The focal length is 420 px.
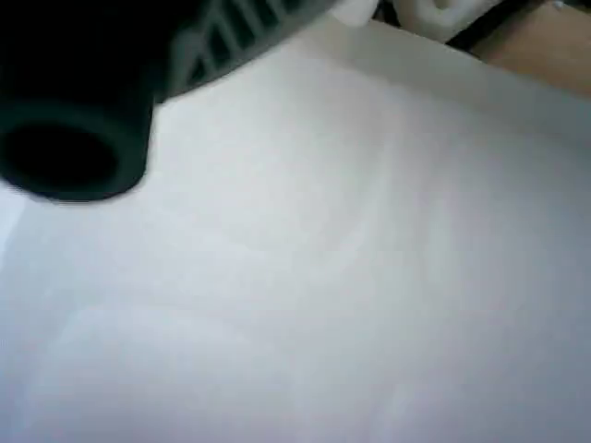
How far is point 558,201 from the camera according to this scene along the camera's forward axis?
0.217 metres

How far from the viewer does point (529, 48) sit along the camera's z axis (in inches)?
7.54

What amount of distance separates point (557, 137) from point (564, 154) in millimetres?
10

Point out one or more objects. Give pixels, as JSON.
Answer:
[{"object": "black sleeve", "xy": [74, 151]}]

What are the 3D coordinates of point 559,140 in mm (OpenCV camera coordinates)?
(125, -40, 207)

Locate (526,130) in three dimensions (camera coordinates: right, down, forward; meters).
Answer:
(0.108, -0.045, 0.205)

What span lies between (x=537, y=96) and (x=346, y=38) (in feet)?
0.314

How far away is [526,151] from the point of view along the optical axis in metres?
0.208

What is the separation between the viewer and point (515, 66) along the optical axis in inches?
7.66

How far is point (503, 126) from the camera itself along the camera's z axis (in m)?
0.204

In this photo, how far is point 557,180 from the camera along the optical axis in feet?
0.700

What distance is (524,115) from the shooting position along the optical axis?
20.3cm

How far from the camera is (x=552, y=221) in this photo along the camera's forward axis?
221 mm
